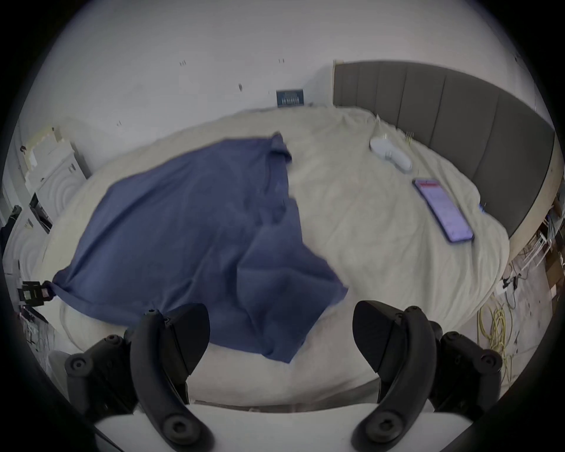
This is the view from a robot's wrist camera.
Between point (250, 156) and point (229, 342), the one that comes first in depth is point (229, 342).
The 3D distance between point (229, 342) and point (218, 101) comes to 1206 mm.
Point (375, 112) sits 495 mm from the camera.
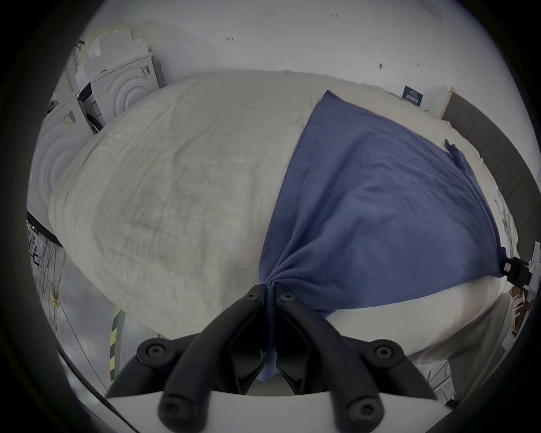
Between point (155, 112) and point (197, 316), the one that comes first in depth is point (197, 316).
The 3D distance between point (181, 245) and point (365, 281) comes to 175 mm.
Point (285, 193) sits 161 mm from the camera.
